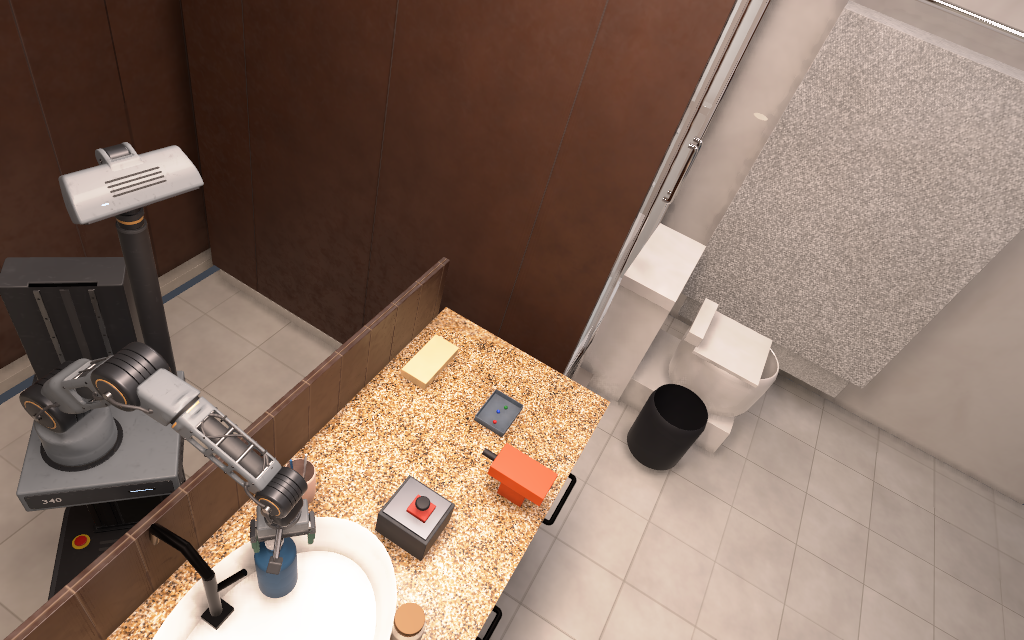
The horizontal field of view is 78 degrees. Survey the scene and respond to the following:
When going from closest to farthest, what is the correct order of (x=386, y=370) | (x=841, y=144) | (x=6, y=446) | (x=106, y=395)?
(x=106, y=395) → (x=386, y=370) → (x=6, y=446) → (x=841, y=144)

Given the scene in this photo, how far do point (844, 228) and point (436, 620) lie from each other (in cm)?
242.5

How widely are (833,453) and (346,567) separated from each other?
2805 millimetres

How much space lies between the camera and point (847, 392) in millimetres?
3566

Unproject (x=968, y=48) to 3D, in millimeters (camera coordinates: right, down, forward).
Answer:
(1784, -1061, 2493)

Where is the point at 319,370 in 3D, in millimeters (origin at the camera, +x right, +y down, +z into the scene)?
(-476, 125, 1579)

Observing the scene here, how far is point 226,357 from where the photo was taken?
9.461 feet

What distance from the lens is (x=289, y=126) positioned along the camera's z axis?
2.328 m

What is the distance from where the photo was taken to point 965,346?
312.3 cm

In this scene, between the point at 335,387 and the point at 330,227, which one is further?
the point at 330,227

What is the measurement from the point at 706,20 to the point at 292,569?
1.541m

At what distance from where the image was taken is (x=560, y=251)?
2.057 m

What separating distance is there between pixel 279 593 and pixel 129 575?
298mm

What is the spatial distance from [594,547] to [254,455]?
6.040ft

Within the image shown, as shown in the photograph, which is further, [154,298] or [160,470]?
[160,470]

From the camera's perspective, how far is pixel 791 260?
10.006ft

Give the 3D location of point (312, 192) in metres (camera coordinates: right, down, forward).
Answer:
(-0.771, -0.493, 2.466)

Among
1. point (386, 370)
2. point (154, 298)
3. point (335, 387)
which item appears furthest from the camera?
point (386, 370)

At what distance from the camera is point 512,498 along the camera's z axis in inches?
67.55

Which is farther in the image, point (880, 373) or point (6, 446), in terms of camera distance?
point (880, 373)

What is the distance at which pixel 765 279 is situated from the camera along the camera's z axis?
10.388 ft

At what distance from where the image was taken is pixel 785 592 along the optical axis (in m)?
2.730

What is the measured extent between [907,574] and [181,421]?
318.1cm
